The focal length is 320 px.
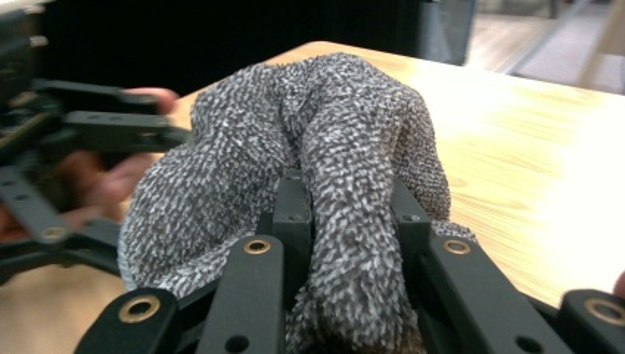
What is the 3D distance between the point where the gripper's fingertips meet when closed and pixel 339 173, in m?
0.033

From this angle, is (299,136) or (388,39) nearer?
(299,136)

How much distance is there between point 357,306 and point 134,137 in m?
0.157

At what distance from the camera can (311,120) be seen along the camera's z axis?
0.100m

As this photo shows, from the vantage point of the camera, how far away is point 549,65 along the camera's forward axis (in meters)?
1.612

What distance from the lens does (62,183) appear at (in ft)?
0.600

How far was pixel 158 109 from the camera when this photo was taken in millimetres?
193

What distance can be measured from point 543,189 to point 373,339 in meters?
0.273

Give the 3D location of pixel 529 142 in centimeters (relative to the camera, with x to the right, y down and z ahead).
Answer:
(21.9, -3.4, 31.9)

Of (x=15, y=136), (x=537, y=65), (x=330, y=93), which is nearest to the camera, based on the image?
(x=330, y=93)

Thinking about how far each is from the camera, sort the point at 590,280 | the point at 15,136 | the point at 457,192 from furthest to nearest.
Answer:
the point at 457,192 → the point at 590,280 → the point at 15,136

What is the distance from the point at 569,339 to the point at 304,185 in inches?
2.53

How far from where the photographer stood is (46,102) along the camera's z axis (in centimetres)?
16.4

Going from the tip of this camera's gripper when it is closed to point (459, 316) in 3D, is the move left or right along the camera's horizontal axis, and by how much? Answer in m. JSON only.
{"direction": "right", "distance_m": 0.017}

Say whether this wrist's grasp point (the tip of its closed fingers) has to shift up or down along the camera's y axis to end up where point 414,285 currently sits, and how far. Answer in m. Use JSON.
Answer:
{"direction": "down", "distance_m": 0.019}

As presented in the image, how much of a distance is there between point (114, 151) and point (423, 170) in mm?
161

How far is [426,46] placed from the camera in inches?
59.65

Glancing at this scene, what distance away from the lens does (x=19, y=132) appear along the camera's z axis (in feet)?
0.499

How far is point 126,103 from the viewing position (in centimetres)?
18.7

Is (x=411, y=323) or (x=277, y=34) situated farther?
(x=277, y=34)

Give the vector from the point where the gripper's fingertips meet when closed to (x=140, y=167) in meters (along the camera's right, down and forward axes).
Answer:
(-0.108, -0.012, 0.072)

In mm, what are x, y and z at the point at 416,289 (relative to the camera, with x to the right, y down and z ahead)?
(25, 27, 75)

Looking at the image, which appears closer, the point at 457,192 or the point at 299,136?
the point at 299,136

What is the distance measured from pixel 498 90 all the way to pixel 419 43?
112.5 centimetres

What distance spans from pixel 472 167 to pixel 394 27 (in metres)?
1.223

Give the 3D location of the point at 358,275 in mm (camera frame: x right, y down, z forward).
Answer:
(10, 21, 69)

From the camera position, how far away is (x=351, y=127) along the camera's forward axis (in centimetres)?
8.8
